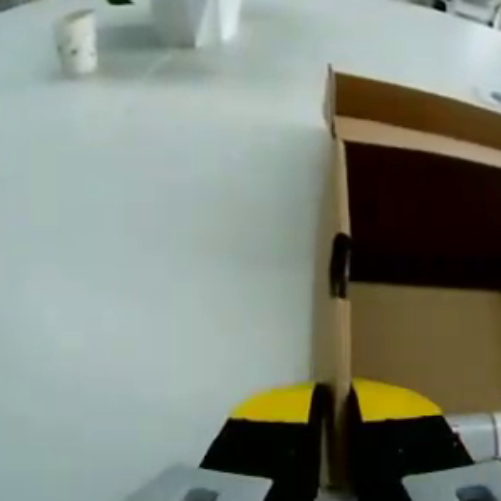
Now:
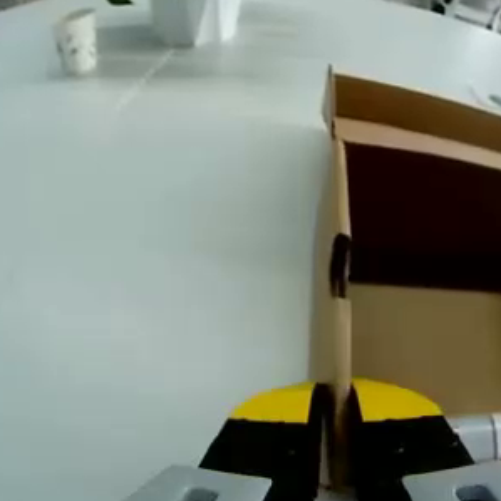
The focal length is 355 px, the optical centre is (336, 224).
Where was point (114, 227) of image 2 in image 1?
[115, 227]
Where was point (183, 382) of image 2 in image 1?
[184, 383]
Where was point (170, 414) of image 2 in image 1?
[171, 415]
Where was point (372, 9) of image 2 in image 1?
[374, 7]
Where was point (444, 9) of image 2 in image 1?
[445, 6]
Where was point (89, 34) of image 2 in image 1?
[89, 34]
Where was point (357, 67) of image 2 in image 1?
[357, 66]
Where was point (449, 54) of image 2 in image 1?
[451, 52]
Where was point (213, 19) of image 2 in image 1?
[214, 18]
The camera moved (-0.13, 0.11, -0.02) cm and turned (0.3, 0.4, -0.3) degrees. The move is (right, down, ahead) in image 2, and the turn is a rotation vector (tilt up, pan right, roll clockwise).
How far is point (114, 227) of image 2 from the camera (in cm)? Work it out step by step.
Same point in image 1: (115, 227)
Lens distortion: too large to triangulate
Depth by eye: about 22.1 cm
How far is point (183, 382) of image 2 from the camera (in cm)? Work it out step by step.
Same point in image 1: (184, 383)
Lens distortion: too large to triangulate
Depth by eye: about 16.5 cm
